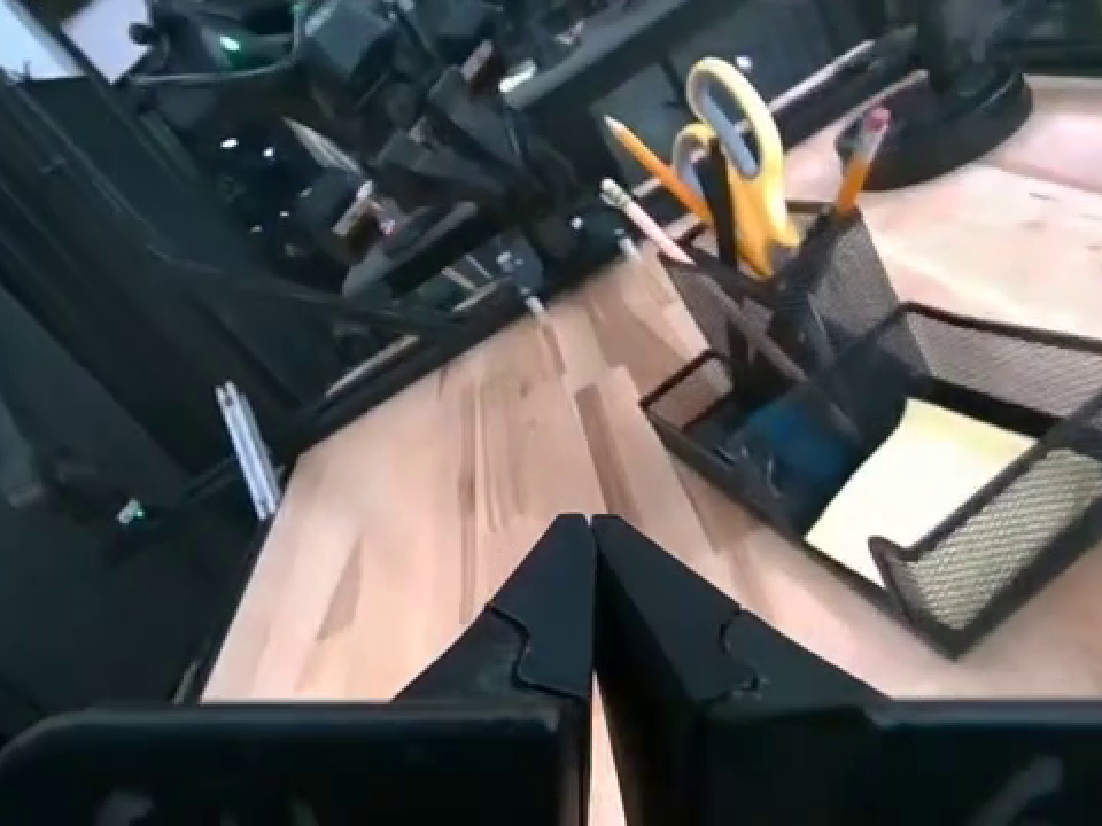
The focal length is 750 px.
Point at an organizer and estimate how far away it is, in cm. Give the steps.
Location: (1057, 388)
Endpoints: (727, 269), (1097, 540)
Size in the image = sqrt((1097 - 727)**2 + (540 - 269)**2) = 459 px
Real size ~ 17.0 cm
Depth = focal length * real size / size in the image = 750 * 17.0 / 459 = 27.8 cm
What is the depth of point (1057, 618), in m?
0.233
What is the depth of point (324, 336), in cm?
81.0
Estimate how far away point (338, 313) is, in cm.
76.3
